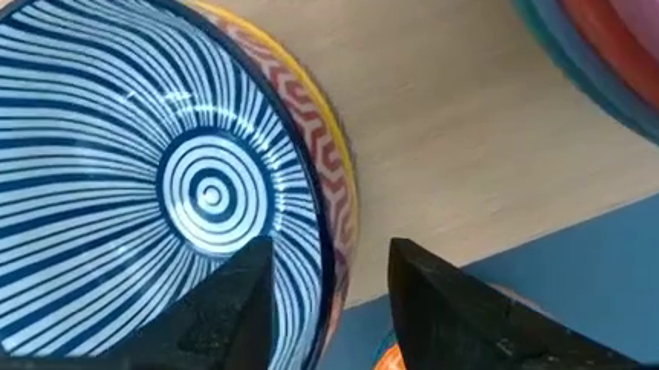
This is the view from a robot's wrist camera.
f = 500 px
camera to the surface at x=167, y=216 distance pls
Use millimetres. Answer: Close to 173 millimetres.
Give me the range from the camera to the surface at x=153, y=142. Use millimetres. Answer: That's 167 millimetres.
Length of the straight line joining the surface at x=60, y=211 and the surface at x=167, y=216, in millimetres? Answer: 36 millimetres
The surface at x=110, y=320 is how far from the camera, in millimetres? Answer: 159 millimetres from the camera.
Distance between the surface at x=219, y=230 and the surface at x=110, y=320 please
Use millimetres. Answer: Roughly 47 millimetres in a straight line.
